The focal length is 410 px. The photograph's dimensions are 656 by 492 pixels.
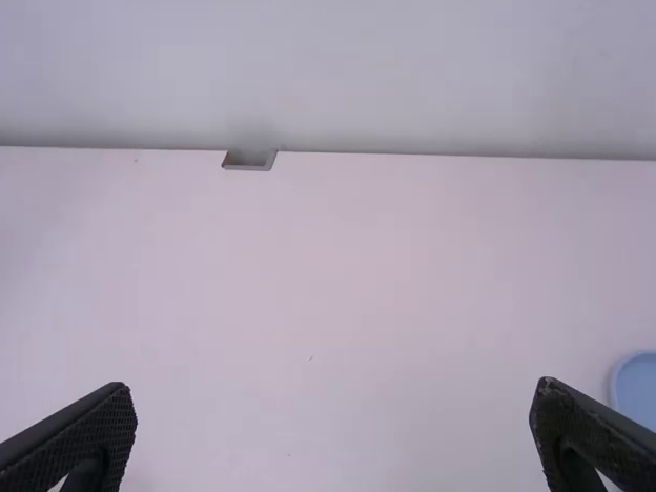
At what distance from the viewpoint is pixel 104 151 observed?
1.802 feet

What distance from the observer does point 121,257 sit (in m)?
0.441

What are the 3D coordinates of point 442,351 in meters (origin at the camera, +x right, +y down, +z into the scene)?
(0.092, 0.085, 0.330)

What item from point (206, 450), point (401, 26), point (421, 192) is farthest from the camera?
point (421, 192)

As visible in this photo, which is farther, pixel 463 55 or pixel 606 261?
pixel 463 55

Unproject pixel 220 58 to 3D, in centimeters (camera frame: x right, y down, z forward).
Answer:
(-11.2, -19.6, 43.0)

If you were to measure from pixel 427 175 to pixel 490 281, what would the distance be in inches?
5.37

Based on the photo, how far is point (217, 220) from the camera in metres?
0.449

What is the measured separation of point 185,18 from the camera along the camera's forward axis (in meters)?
0.402

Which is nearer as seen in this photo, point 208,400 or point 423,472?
point 423,472

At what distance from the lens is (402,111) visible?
17.28 inches

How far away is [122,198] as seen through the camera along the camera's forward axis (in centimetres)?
49.3

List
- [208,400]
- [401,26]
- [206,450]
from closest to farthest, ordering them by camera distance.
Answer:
[206,450] → [208,400] → [401,26]

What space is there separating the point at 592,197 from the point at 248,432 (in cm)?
37.3

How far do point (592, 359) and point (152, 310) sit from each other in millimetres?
381

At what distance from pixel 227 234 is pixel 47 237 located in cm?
22.5

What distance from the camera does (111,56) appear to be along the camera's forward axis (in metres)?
0.456

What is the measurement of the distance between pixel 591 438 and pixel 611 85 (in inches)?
15.88

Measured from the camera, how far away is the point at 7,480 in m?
0.060

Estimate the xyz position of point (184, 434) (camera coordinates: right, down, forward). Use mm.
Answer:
(-115, 151, 326)

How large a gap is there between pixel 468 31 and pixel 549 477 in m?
0.365

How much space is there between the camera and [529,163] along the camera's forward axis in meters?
0.422

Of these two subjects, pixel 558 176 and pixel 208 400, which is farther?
pixel 558 176
